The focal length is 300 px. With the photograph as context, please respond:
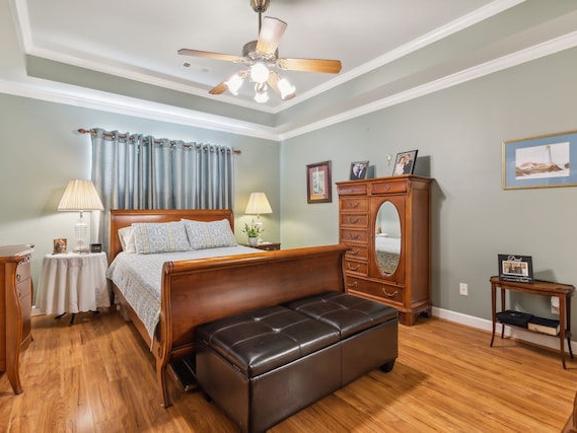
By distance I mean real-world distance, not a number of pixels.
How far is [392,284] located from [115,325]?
3.02 meters

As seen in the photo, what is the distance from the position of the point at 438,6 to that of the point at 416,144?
55.2 inches

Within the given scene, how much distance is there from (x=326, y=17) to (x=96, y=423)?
11.2ft

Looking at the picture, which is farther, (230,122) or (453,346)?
(230,122)

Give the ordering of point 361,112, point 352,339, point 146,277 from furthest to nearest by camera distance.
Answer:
point 361,112
point 146,277
point 352,339

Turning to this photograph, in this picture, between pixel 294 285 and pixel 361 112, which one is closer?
pixel 294 285

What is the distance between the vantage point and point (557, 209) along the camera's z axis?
2.66 meters

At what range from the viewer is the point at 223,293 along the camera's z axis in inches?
82.9

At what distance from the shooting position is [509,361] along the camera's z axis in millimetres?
2489

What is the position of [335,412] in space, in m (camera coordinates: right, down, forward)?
(0.28, 1.19, 1.85)

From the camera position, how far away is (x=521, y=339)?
9.34 feet

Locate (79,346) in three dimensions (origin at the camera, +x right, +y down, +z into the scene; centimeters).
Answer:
(-188, 117, 267)

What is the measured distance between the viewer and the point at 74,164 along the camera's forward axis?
11.9ft

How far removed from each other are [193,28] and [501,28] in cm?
267

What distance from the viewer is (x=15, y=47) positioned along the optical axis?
2549 millimetres

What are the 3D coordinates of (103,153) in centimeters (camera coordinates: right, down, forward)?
(-231, -79, 373)

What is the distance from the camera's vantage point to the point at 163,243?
356 centimetres

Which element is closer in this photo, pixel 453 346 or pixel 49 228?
pixel 453 346

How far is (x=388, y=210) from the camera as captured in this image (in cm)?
339

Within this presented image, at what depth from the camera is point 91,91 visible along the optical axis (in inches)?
138

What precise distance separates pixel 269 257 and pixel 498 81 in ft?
9.07

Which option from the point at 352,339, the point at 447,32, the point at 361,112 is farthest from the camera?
the point at 361,112

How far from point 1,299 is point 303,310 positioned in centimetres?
203
